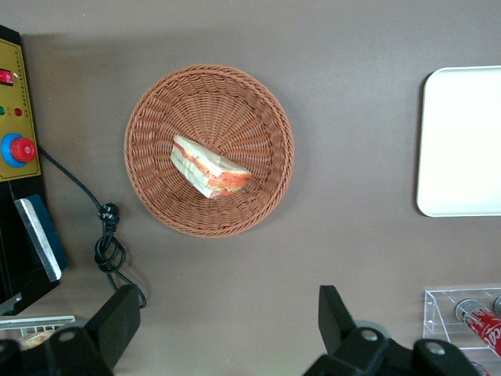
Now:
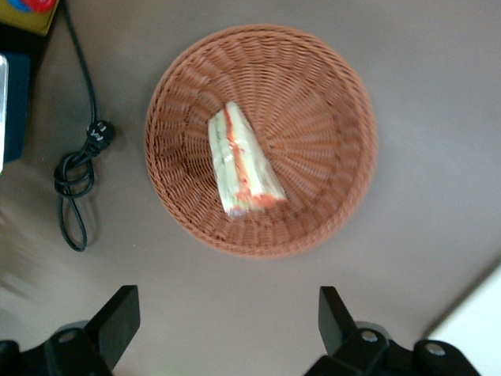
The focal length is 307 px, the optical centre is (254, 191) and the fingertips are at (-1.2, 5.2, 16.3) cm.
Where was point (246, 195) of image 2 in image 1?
[214, 180]
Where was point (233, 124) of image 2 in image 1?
[183, 146]
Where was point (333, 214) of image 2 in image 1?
[284, 160]
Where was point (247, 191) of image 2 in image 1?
[213, 176]
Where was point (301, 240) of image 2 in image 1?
[276, 190]
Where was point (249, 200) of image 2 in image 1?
[218, 181]
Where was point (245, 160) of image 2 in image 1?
[201, 160]
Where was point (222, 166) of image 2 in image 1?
[191, 174]
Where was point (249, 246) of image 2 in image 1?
[248, 219]
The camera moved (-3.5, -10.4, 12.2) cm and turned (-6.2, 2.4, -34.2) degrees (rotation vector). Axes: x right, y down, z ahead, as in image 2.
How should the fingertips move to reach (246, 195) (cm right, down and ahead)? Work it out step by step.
Same point in image 1: (214, 180)
Lens distortion: small
With the camera's turn undone = (214, 180) rotated by (6.2, -2.4, 34.2) degrees = (224, 123)
Parallax in y = 123 - 195 = -72 px
Pixels from centre = 123 - 191 = -68 px
Depth = (focal length * move down - pixels from centre * move ahead) / parallax = (307 * (-10.4) - (-68) * 12.2) / (-72) = (-3192.8 - (-829.6)) / (-72) = -2363.2 / (-72) = 32.8 cm
Right of the camera = (x - centre x) * depth / focal length = (246 - 254) * 32.8 / 307 = -0.9 cm
Down from the camera = (y - centre y) * depth / focal length = (195 - 191) * 32.8 / 307 = 0.4 cm
Offset = (right, down, depth) - fingertips = (-0.9, 0.4, 32.8) - (-1.2, 5.2, 16.3) = (0.3, -4.8, 16.5) cm
Between the fingers? no
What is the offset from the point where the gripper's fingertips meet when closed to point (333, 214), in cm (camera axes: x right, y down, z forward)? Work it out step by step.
Same point in image 1: (284, 160)
Lens distortion: small
With the camera's turn undone = (284, 160) rotated by (6.2, -2.4, 34.2) degrees = (294, 147)
Parallax in y = 147 - 214 = -67 px
Pixels from centre = 147 - 191 = -44 px
Depth = (focal length * move down - pixels from centre * move ahead) / parallax = (307 * (-10.4) - (-44) * 12.2) / (-67) = (-3192.8 - (-536.8)) / (-67) = -2656 / (-67) = 39.6 cm
Right of the camera = (x - centre x) * depth / focal length = (333 - 254) * 39.6 / 307 = 10.2 cm
Down from the camera = (y - centre y) * depth / focal length = (214 - 191) * 39.6 / 307 = 3.0 cm
Offset = (right, down, depth) - fingertips = (10.2, 3.0, 39.6) - (-1.2, 5.2, 16.3) = (11.4, -2.2, 23.3) cm
Between the fingers? no
